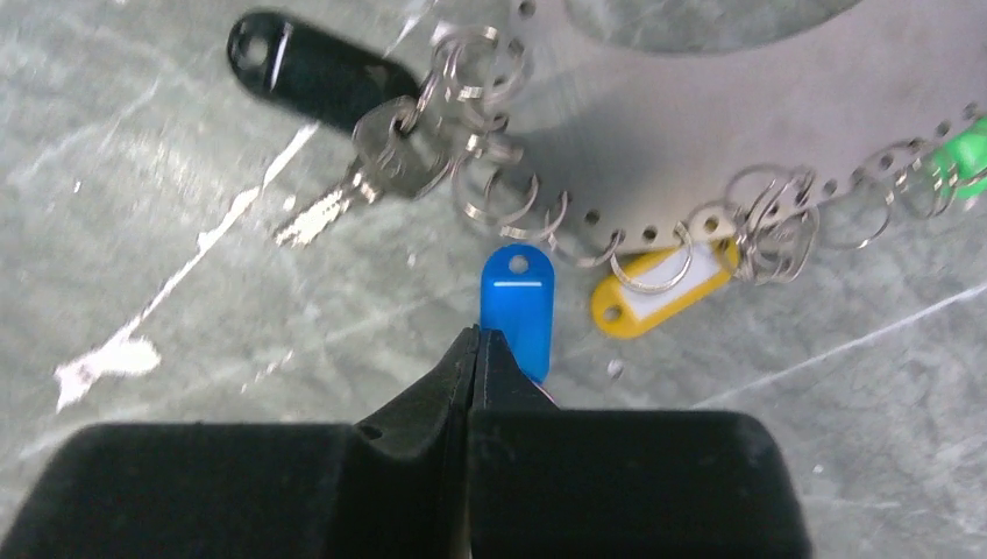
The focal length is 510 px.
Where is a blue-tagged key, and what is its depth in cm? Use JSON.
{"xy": [519, 274], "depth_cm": 14.3}
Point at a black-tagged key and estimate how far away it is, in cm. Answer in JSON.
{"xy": [303, 69], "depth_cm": 12.4}
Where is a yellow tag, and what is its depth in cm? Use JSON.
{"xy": [629, 313], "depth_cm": 15.7}
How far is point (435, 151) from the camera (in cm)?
13.7
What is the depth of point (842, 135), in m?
0.150
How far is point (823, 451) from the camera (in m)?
0.190
